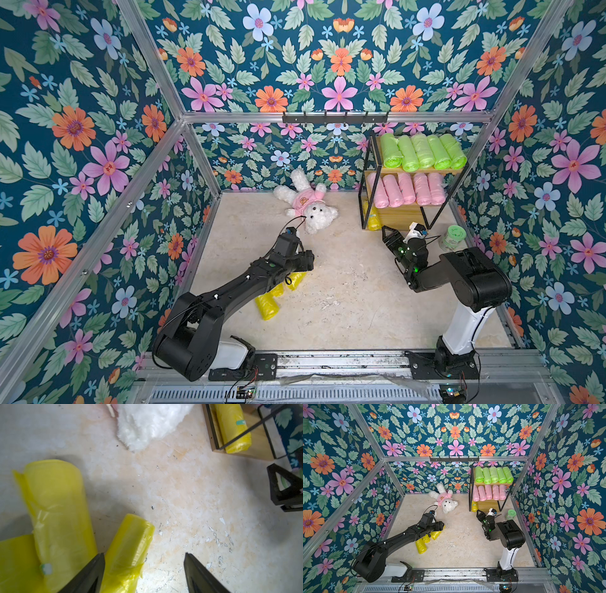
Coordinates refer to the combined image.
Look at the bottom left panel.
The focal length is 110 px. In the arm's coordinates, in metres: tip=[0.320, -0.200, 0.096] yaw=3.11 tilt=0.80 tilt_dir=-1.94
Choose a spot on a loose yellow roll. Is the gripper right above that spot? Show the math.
Loose yellow roll: pixel (128, 544)
Where the gripper would land: (136, 552)
Offset right in the image ≈ -0.010 m
Offset up in the image ≈ 0.008 m
Image right, in the arm's axes = (cos(yaw), sin(yaw)) = (cos(3.11), sin(3.11)) = (-1.000, 0.032)
Image up, in the arm's axes = (-sin(yaw), cos(yaw)) = (-0.032, -1.000)
Move = offset right · image right + offset up · image up = -0.010 · (-1.000, 0.032) + 0.008 · (-0.032, -1.000) = (0.010, -0.008) m
Target = tip + move = (0.320, -0.200) + (0.010, -0.008) = (0.330, -0.208) m
Distance to move = √(0.010² + (-0.008)²) = 0.013 m
Lined up (within 0.02 m)? 0.013 < 0.02, so yes
